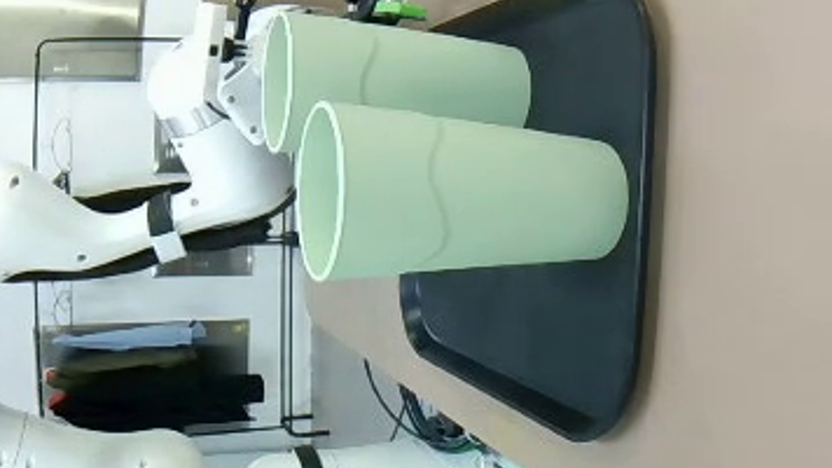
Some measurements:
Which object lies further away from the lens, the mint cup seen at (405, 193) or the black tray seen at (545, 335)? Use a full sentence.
When the mint cup seen at (405, 193) and the black tray seen at (545, 335) are compared by camera distance, the farther is the black tray.
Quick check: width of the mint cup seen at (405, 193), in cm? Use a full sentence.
Side to side, the width of the mint cup seen at (405, 193) is about 7.2 centimetres.
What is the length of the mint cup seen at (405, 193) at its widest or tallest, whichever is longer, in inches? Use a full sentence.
The overall length of the mint cup seen at (405, 193) works out to 6.8 inches.
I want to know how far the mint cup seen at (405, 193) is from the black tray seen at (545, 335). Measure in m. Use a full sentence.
The direct distance between the mint cup seen at (405, 193) and the black tray seen at (545, 335) works out to 0.178 metres.
